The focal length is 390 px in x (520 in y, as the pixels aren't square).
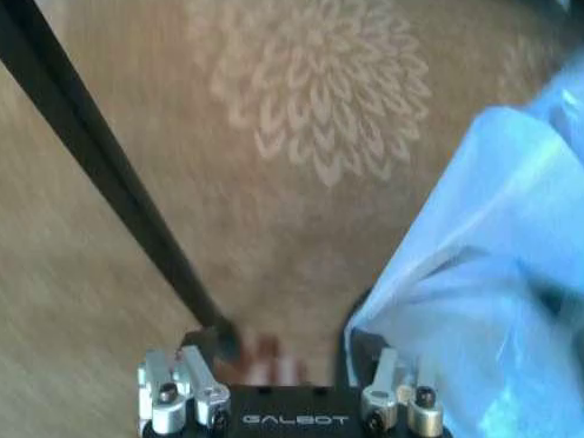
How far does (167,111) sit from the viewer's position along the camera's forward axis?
51.7cm

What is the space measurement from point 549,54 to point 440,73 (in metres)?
0.32

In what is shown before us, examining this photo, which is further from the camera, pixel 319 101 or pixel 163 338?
pixel 319 101

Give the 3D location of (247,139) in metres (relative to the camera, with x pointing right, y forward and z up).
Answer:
(-0.063, 0.541, 0.085)

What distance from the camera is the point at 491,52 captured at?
814 mm

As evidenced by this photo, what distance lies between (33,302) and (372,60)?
58.6 cm

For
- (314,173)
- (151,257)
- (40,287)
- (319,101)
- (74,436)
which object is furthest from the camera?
(319,101)

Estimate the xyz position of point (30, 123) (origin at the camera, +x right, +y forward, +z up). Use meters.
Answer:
(-0.324, 0.449, 0.089)

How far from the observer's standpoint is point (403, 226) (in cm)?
57.6

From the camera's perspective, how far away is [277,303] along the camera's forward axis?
1.521ft

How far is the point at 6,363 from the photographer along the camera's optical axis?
0.35 metres

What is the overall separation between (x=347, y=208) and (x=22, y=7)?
0.46 meters

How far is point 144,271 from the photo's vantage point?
425 millimetres

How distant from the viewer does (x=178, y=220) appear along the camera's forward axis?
461mm

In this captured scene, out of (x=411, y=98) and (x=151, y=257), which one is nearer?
(x=151, y=257)

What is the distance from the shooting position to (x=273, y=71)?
60.6cm

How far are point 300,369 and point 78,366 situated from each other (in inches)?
9.27
